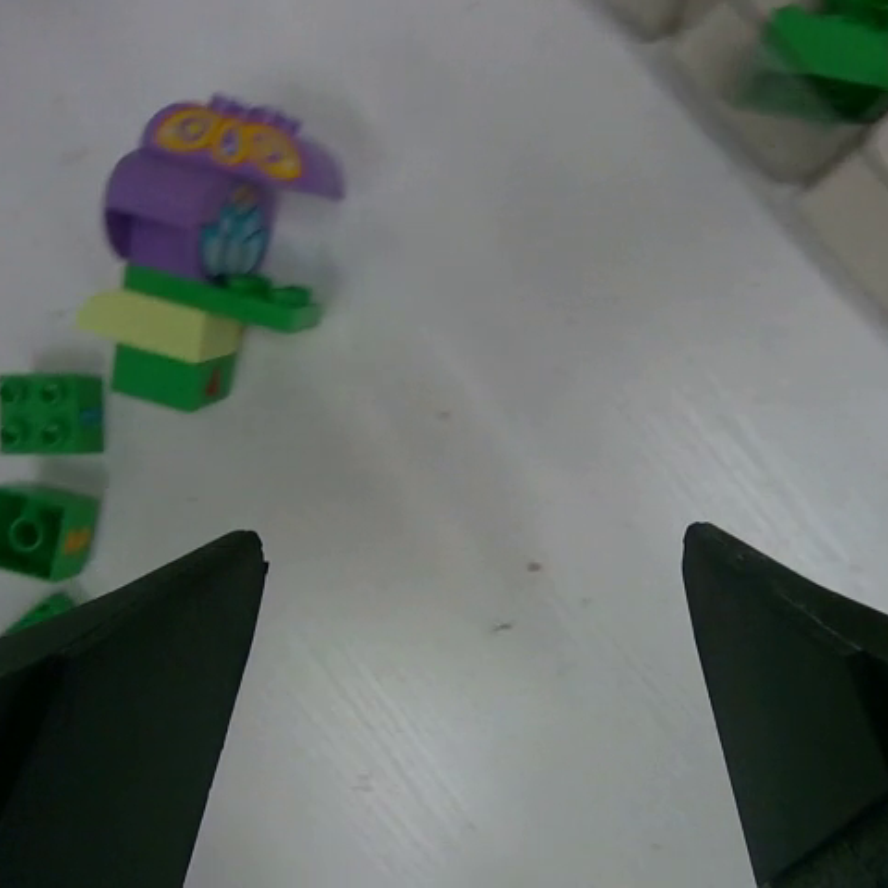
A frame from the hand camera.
Operator: What distance along the pointing axis separates the jaws from the yellow-green brick near (161,319)?
Robot: 119 millimetres
Operator: Where does the yellow-green brick near (161,319) sit laterally compared with the fingertips?
Robot: 112 millimetres left
